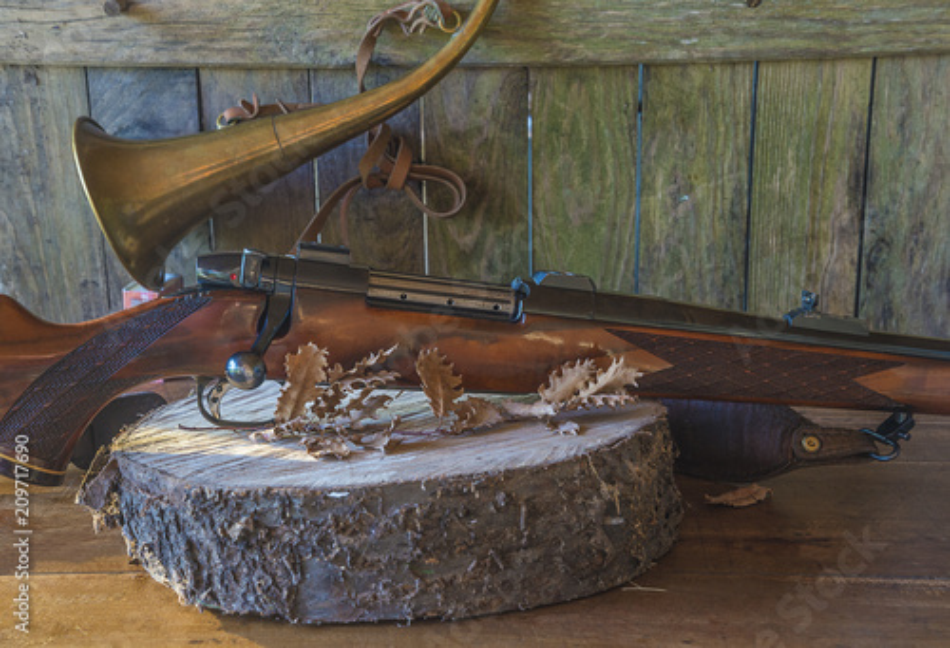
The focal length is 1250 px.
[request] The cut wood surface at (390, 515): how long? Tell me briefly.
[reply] 11.4 inches or so.
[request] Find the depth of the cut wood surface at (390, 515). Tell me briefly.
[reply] Somewhere near 23.9 inches.
